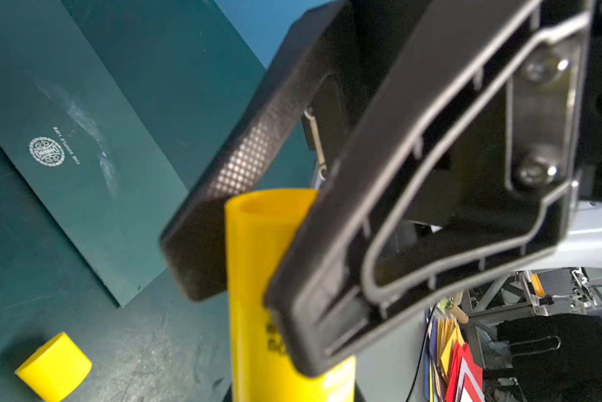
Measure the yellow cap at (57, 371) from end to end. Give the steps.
True span ~ 2.8 cm
Opposite edges: (37, 349), (74, 389)
Span in pixels = sqrt((74 - 37)**2 + (389 - 349)**2) = 54 px
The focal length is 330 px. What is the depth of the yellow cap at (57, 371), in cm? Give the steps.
Distance = focal length * true span / span in pixels = 330 * 2.8 / 54 = 17.1 cm
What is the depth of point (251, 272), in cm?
6.2
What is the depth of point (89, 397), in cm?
19.3
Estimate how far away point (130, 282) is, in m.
0.23
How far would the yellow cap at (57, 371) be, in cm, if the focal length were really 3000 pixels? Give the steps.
Distance = focal length * true span / span in pixels = 3000 * 2.8 / 54 = 155.6 cm
